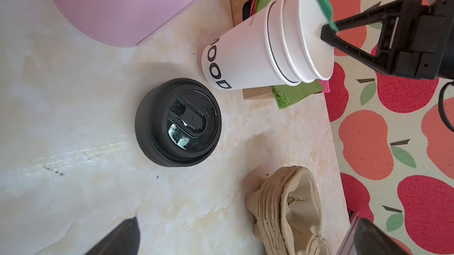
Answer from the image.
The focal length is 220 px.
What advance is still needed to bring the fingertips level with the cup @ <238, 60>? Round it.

17cm

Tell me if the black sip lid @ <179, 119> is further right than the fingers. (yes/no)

no

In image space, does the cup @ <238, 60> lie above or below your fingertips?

above

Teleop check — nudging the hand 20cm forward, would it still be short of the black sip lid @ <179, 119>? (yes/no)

no

